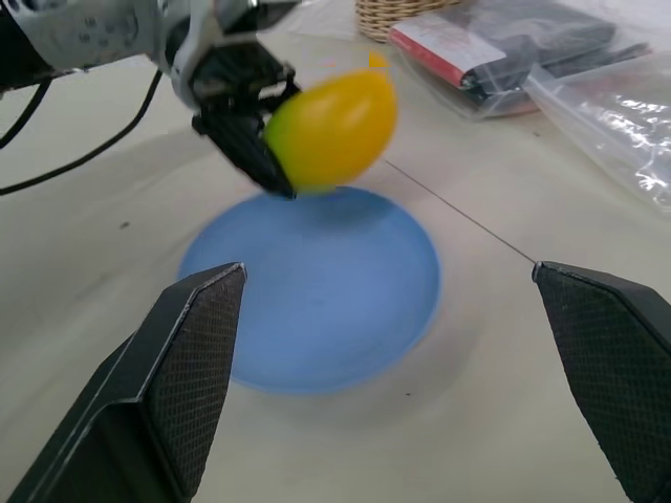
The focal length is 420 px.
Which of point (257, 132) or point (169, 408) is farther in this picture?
point (257, 132)

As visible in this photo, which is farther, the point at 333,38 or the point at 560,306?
the point at 333,38

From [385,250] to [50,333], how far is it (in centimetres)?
26.1

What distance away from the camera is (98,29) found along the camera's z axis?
0.860ft

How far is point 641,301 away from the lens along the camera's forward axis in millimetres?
70

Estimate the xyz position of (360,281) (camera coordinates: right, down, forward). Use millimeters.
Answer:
(23, 23, 314)

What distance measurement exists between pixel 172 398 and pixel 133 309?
284 mm

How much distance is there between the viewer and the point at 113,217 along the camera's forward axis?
1.283 ft

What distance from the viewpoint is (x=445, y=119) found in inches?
18.82

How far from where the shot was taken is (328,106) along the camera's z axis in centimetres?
25.3

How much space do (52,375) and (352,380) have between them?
0.21 meters

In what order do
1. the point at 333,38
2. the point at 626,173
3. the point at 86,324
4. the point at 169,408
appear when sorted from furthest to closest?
the point at 333,38 > the point at 626,173 > the point at 86,324 > the point at 169,408

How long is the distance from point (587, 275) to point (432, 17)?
57.6 centimetres

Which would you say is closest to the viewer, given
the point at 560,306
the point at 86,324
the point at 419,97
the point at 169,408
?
the point at 169,408

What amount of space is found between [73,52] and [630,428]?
0.33 metres

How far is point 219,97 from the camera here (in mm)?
270

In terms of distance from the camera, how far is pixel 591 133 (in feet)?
1.30

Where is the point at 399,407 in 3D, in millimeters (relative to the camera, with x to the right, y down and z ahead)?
(42, 93, 247)

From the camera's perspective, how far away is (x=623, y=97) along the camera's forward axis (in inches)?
16.50

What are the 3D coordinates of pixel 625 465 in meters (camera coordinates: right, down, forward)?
(0.051, 0.037, 0.070)

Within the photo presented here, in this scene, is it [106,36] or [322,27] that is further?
[322,27]

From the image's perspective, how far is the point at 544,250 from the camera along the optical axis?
1.087 ft
